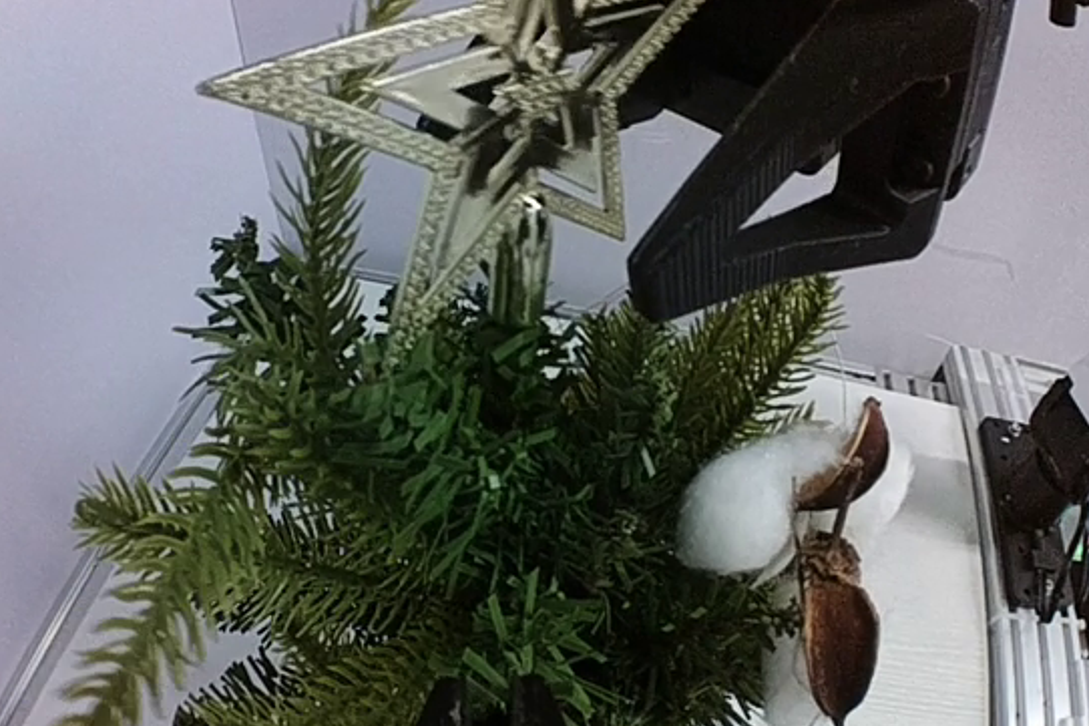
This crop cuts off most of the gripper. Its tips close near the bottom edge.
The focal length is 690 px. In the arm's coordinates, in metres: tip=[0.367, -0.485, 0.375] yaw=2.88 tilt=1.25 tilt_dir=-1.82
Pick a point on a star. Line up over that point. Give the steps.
Star: at (523, 105)
Where the gripper would land: (490, 711)
Gap right in the picture: about 0.006 m
Gap up in the picture: about 0.067 m
Picture right, in the arm's axes = (cos(yaw), sin(yaw)) = (cos(2.88), sin(2.88)) = (-0.966, 0.259)
Picture up, in the arm's axes = (-sin(yaw), cos(yaw)) = (-0.259, -0.966)
Move = gap right * picture right + gap up * picture up = 0.006 * (-0.966, 0.259) + 0.067 * (-0.259, -0.966) = (-0.023, -0.063) m
Target = tip + move = (0.367, -0.485) + (-0.023, -0.063) = (0.344, -0.548) m
Length of the move = sqrt((-0.023)^2 + (-0.063)^2) = 0.067 m
Already lined up (within 0.02 m)? 0.067 >= 0.02, so no
